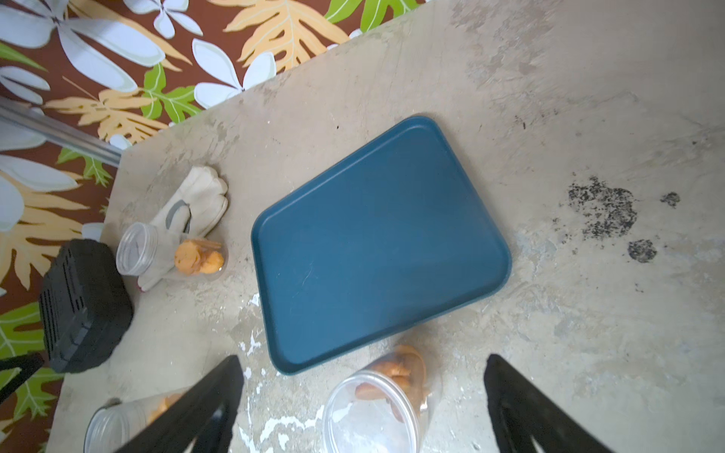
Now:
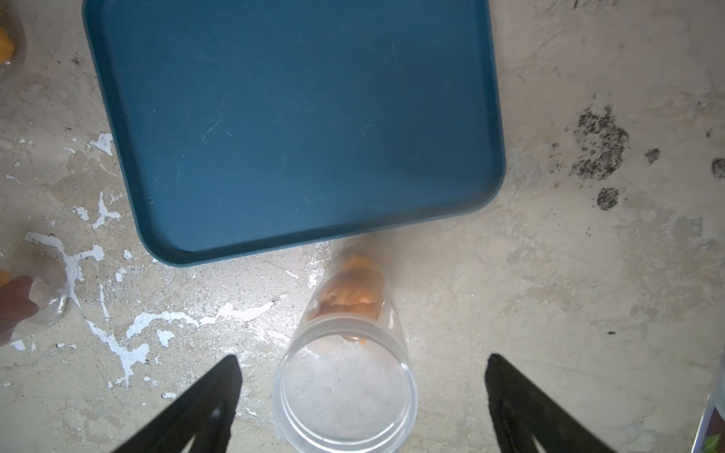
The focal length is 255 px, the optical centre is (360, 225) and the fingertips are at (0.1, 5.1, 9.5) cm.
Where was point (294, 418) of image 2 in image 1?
out of view
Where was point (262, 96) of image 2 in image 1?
[333, 249]
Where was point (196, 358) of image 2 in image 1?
out of view
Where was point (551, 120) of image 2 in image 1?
[542, 203]
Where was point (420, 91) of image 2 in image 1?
[427, 215]
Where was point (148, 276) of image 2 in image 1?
[274, 387]
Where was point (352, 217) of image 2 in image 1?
[396, 316]
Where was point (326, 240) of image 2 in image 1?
[384, 339]
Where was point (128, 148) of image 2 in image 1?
[266, 299]
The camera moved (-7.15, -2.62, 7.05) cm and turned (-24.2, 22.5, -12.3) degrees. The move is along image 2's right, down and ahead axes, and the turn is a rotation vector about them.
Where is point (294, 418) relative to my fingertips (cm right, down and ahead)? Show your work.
In image 1: out of view, so can't triangulate
Estimated depth ≈ 11.7 cm
Right of the camera ≈ -3.0 cm
Down from the camera ≈ 8.3 cm
Offset = (right, down, depth) − fingertips = (-3.0, 8.3, 11.7) − (0.1, 5.1, 9.5) = (-3.1, 3.2, 2.2) cm
Between the fingers? no
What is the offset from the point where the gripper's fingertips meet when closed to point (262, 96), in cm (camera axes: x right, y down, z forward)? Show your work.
In image 1: (333, 249)
Lens distortion: small
Corrected for the turn = (333, 249) rotated by (24.2, -22.5, 12.3) degrees = (223, 112)
Parallax in x = 223 − 262 = -39 px
Pixels from centre = 223 − 360 = -137 px
Depth = (focal length × move right − pixels from centre × move ahead) / parallax = (255 × (-7.15) − (-137) × 7.05) / (-39) = (-1823.25 − (-965.85)) / (-39) = -857.4 / (-39) = 22.0 cm
Right of the camera ≈ -8.5 cm
Down from the camera ≈ -10.4 cm
Offset = (right, down, depth) − fingertips = (-8.5, -10.4, 22.0) − (0.1, 5.1, 9.5) = (-8.6, -15.5, 12.5) cm
Between the fingers? no
